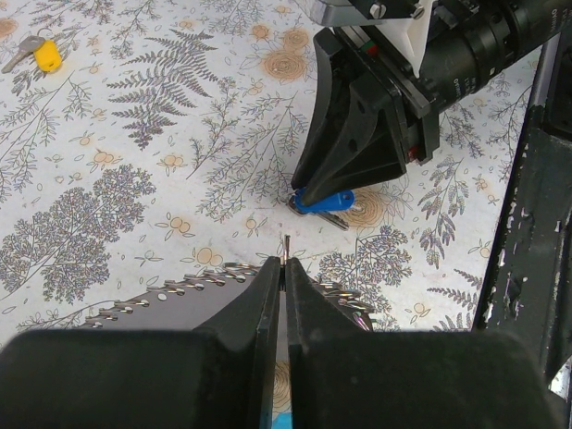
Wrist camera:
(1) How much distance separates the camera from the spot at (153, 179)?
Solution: 0.298 meters
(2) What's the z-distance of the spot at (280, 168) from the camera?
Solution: 0.305 meters
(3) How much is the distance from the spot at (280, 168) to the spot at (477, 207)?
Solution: 0.165 meters
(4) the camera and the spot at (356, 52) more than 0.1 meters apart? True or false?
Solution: True
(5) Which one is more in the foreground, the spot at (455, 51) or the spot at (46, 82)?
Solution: The spot at (455, 51)
